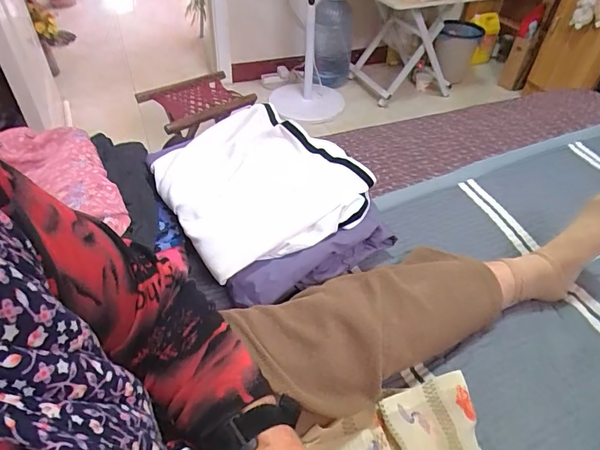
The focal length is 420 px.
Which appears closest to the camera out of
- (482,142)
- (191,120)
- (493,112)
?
(482,142)

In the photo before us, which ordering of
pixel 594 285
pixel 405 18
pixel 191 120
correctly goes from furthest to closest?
pixel 405 18 > pixel 191 120 > pixel 594 285

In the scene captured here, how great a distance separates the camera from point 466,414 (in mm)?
525

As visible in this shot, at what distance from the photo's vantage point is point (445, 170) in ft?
2.98

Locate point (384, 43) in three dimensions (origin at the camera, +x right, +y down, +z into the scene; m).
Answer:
(0.472, -1.017, 2.376)

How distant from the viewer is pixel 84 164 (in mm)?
607

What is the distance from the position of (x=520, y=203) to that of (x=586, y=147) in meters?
0.27

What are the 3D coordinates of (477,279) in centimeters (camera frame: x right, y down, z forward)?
(26.3, 8.1, 62.8)

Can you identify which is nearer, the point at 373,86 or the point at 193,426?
the point at 193,426

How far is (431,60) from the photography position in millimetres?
2406

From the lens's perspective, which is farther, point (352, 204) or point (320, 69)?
point (320, 69)

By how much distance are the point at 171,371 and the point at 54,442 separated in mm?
184

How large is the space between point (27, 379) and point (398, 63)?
2637 millimetres

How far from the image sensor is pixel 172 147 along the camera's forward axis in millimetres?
753

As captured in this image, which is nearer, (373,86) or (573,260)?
(573,260)

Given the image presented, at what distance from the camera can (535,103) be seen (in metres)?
1.13

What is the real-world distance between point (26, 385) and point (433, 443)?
0.49 m

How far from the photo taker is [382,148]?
0.97m

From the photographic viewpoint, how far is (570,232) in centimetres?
65.4

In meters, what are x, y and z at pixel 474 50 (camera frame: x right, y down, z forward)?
(0.967, -0.963, 2.344)

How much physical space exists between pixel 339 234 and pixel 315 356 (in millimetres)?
222

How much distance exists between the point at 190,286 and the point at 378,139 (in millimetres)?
720

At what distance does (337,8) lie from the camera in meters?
2.21
